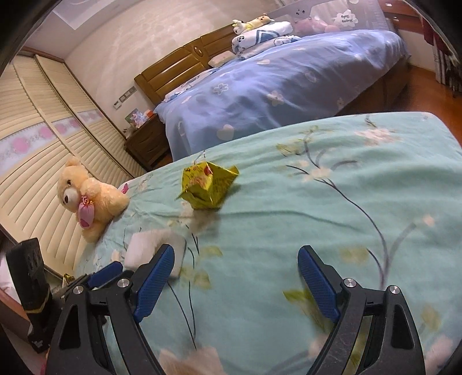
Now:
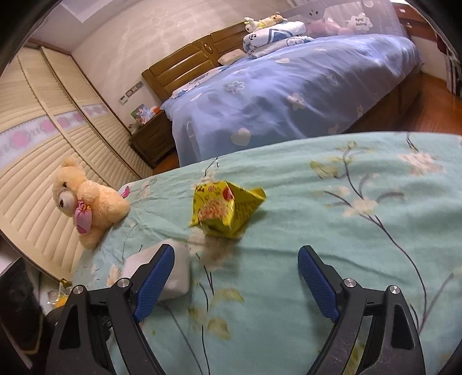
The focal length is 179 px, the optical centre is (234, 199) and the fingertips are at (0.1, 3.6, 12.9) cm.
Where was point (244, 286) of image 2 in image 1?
[222, 242]
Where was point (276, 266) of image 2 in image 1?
[247, 224]
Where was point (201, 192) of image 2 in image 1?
[188, 172]
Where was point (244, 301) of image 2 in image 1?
[222, 254]
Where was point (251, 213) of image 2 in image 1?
[228, 186]
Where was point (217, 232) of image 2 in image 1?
[200, 201]
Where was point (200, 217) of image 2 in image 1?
[186, 188]
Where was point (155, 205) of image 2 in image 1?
[151, 194]
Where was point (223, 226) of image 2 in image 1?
[204, 192]
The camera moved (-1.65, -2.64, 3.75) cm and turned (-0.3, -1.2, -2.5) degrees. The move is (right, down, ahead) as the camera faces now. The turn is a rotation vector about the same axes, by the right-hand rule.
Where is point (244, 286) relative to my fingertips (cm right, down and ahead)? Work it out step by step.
Match in image 1: (222, 242)
Lens distortion: too large to triangulate
Depth by eye ≈ 12.1 cm
Right of the camera ≈ 0.7 cm
Down from the camera ≈ 6.4 cm
From the fingertips = (right, down, depth) - fingertips = (0.7, 6.4, 12.1) - (0.1, 3.6, 12.9) = (0.6, 2.8, -0.8) cm
Would the fingertips close on that exact spot? no
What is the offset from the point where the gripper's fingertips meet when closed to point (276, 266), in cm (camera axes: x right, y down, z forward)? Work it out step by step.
Match in image 1: (247, 224)
Lens distortion: too large to triangulate
Depth by eye ≈ 11.9 cm
Right of the camera ≈ 3.0 cm
Down from the camera ≈ 4.8 cm
From the fingertips = (right, down, depth) - fingertips = (3.0, 4.8, 11.9) - (0.1, 3.6, 12.9) = (2.9, 1.2, -1.0) cm
Would the fingertips close on that exact spot? maybe
